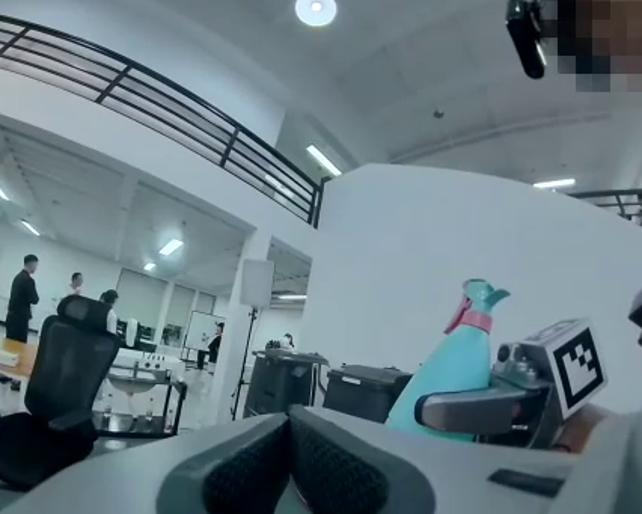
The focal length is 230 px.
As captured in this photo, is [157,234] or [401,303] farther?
[157,234]

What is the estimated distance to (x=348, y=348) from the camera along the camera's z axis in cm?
219.4

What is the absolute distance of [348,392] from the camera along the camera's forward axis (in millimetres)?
1249

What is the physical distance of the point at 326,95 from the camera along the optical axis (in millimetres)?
3728

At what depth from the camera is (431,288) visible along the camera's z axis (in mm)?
1962

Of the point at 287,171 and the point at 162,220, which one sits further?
the point at 287,171

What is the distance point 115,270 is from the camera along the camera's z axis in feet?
14.469

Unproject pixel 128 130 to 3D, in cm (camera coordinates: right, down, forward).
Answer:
(-159.7, -120.1, 149.5)

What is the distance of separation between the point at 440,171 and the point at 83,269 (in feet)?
23.410

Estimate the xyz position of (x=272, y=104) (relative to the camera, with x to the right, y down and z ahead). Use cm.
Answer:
(-67.5, -238.3, 325.0)

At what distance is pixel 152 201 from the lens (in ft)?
7.831

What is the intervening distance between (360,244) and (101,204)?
355.4 centimetres

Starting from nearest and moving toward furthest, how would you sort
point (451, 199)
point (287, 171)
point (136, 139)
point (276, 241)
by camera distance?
point (136, 139) < point (451, 199) < point (276, 241) < point (287, 171)

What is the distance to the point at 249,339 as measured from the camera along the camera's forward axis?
78.14 inches

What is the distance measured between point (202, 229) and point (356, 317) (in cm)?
242.7

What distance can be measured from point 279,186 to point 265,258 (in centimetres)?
131.8

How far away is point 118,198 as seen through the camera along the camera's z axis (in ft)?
7.471

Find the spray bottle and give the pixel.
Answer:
(452,362)
